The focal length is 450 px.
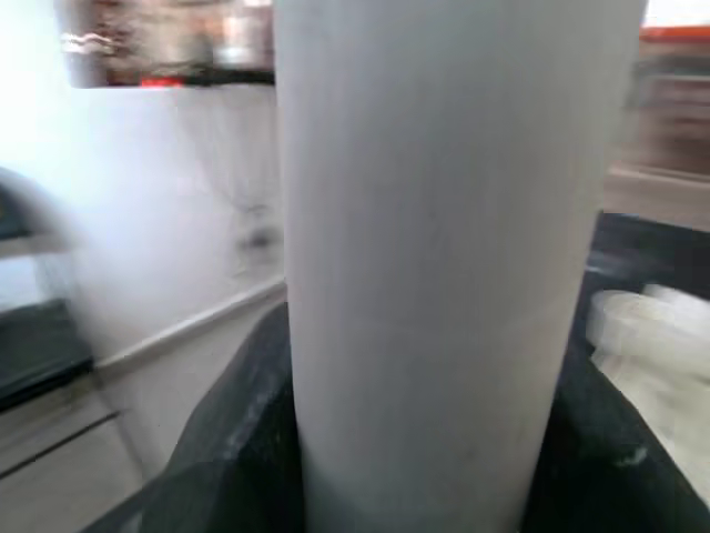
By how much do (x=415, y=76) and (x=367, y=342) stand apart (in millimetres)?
30

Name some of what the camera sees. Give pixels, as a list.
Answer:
- leg (444, 222)

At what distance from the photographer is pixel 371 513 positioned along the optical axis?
5.8cm

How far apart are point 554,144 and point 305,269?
0.106ft

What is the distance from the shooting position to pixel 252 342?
0.225ft

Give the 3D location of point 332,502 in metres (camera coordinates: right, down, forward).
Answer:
(-0.003, 0.031, 0.060)

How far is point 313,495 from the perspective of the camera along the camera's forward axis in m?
0.062

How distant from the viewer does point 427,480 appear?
0.055m

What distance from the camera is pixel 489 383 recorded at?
0.052 meters

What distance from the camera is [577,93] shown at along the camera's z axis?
0.049 metres

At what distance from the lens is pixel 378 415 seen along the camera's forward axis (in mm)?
53

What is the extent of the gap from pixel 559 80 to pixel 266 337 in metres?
0.051

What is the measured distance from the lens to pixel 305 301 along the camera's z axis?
55mm

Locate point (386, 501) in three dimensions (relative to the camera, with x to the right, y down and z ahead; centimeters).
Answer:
(0.4, 2.9, 5.7)
